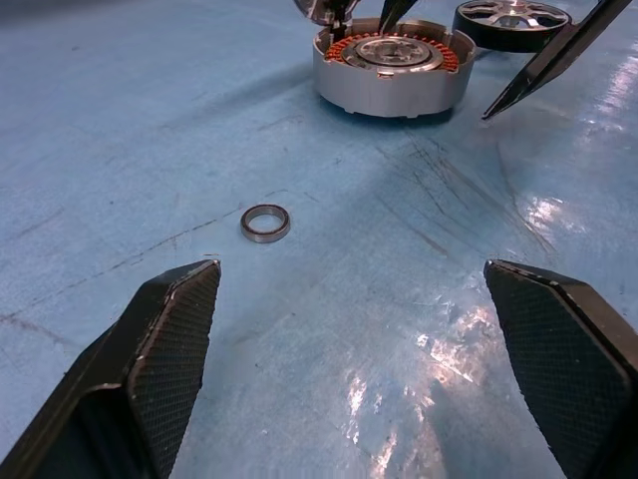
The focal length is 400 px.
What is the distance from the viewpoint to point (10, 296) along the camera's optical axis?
138 mm

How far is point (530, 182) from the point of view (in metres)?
0.188

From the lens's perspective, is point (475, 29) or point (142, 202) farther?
point (475, 29)

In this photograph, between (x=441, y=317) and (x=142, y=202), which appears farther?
(x=142, y=202)

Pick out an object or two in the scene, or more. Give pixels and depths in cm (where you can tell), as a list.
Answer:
- motor housing (391, 71): 20.8 cm
- small metal ring (265, 221)
- spoked rotor (511, 22): 30.0 cm

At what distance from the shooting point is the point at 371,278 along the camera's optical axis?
5.75 inches

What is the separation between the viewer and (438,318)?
134 millimetres

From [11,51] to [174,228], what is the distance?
269 mm

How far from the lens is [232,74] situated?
0.275 m

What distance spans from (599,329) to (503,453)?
0.191ft

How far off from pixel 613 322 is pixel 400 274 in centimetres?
8.3

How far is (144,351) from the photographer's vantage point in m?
0.064

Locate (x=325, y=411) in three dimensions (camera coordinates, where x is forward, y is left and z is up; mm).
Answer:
(112, -2, -48)

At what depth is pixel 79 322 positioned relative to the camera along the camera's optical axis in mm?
131

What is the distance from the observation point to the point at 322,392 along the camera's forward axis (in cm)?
11.6

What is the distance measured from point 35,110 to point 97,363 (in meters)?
0.244

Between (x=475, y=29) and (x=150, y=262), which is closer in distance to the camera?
(x=150, y=262)

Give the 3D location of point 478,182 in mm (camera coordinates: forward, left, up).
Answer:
(188, -76, 29)
